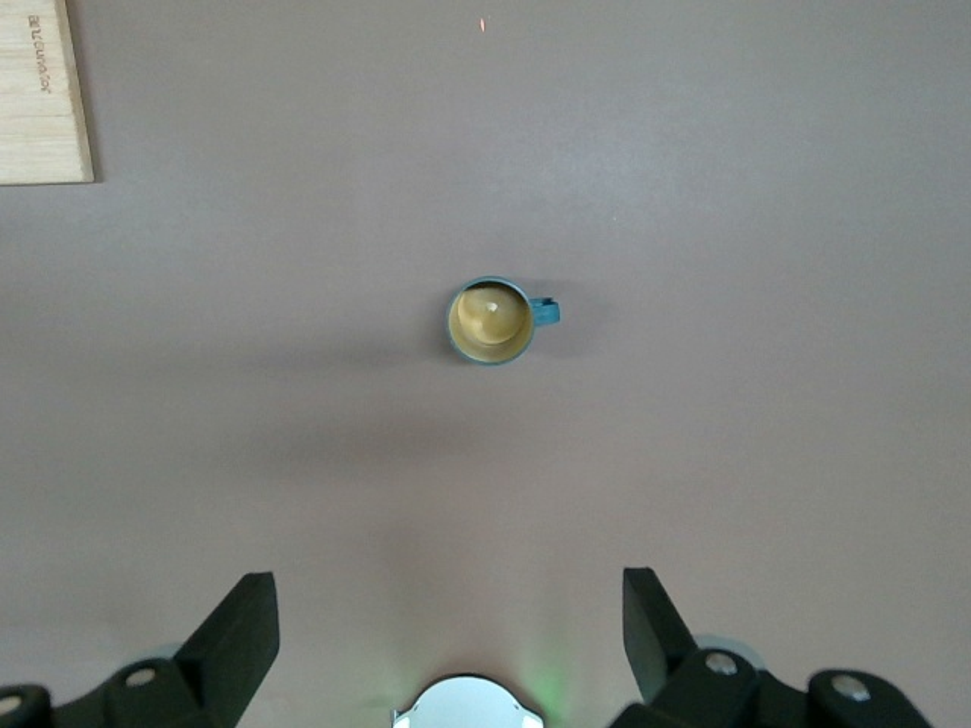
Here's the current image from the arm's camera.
* **the cup - width:** 92 millimetres
* **the handle camera distance:** 600 millimetres
